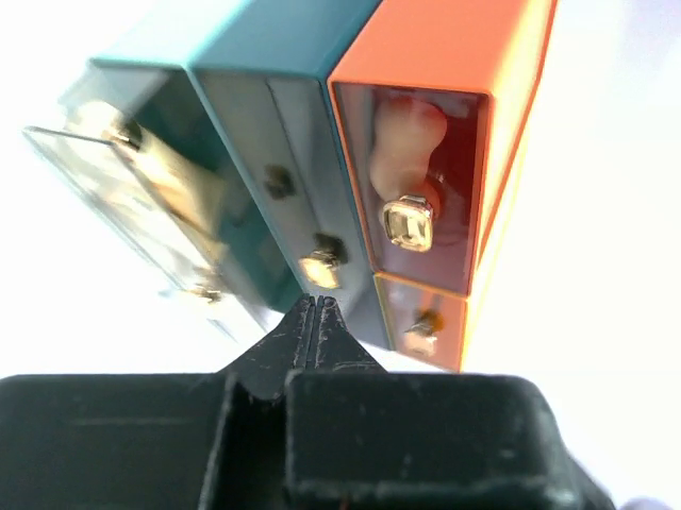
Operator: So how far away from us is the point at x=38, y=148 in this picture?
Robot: 23.5 cm
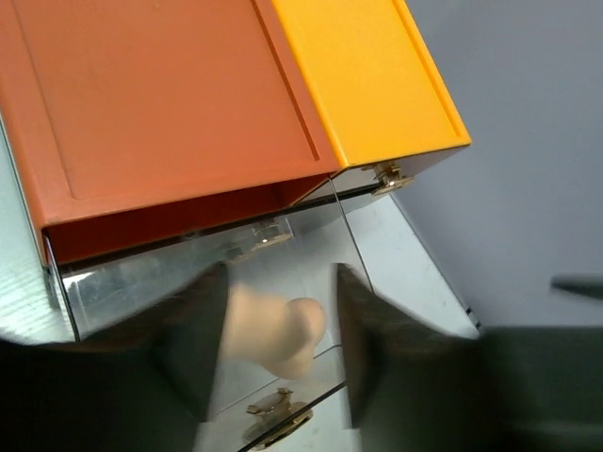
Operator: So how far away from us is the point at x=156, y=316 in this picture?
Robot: 8.9 cm
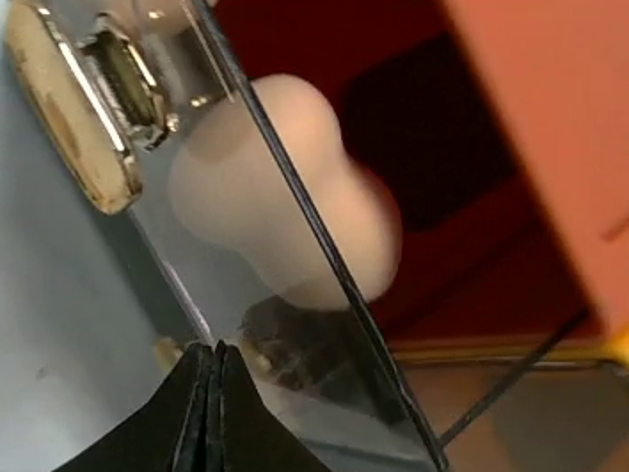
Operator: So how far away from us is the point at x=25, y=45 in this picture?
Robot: 11.8 cm
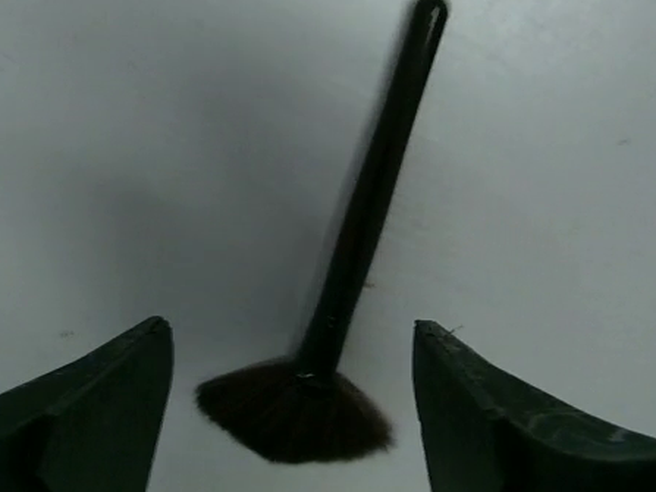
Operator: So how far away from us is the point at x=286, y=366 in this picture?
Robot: 23.2 cm
